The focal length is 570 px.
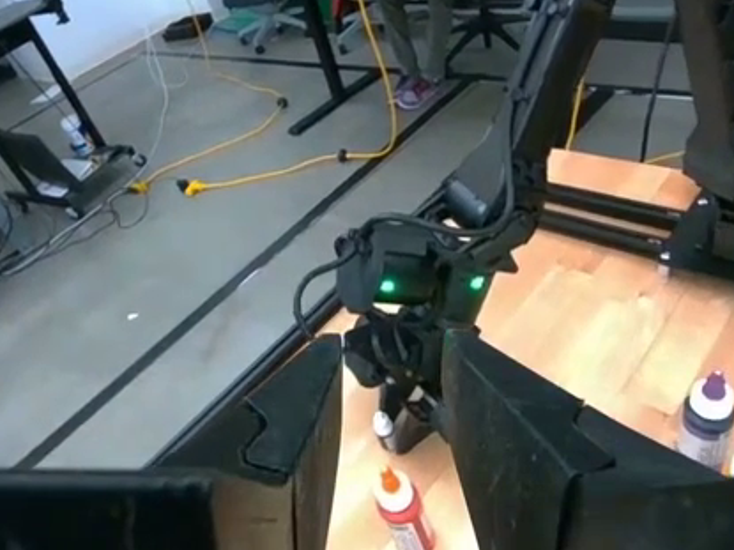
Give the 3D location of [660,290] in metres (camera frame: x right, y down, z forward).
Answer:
(0.318, 0.017, 0.637)

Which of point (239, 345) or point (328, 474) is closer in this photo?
point (328, 474)

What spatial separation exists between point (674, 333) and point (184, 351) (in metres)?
1.826

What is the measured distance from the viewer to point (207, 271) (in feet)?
8.057

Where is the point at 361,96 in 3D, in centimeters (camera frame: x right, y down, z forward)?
(-3.8, -106.3, 339.2)

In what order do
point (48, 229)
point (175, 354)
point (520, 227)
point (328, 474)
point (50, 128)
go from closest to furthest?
1. point (328, 474)
2. point (520, 227)
3. point (175, 354)
4. point (48, 229)
5. point (50, 128)

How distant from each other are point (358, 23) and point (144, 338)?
2.585 meters

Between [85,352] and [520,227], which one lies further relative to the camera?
[85,352]

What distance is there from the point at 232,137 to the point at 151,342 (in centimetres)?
165.2

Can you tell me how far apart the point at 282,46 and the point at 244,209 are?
2259 millimetres

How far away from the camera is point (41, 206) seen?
10.995ft

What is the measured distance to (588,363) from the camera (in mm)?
592

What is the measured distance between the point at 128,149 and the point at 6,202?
0.760 meters

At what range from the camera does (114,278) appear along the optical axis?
2.600 metres

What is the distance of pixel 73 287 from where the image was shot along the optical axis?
2.637 meters

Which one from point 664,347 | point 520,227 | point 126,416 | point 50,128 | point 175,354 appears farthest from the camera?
point 50,128

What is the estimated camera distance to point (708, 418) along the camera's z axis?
1.416 feet

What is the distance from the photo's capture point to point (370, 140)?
9.665 ft

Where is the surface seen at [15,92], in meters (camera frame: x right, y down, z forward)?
(-2.985, -1.544, 4.637)

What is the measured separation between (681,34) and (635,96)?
2339 mm

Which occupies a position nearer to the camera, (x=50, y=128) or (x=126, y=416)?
(x=126, y=416)

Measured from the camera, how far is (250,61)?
4.397 m

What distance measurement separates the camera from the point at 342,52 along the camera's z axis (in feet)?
12.499
